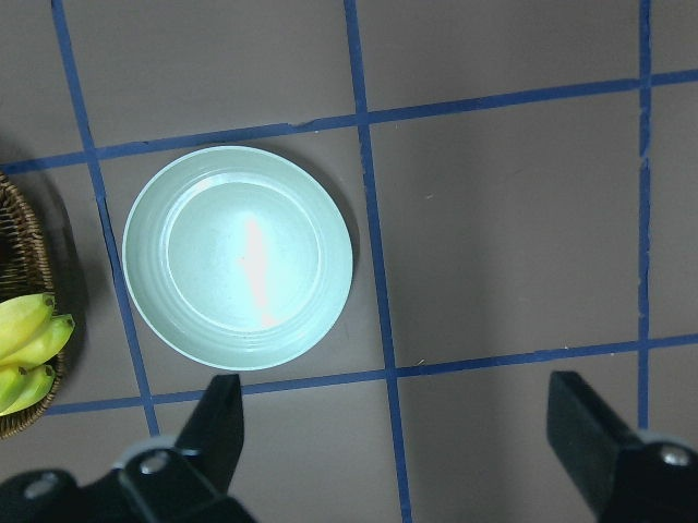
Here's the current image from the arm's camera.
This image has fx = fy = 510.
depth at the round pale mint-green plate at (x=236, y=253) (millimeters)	455
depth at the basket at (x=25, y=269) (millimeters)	458
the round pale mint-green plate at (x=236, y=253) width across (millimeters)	198
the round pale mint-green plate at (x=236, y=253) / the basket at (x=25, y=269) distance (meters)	0.192
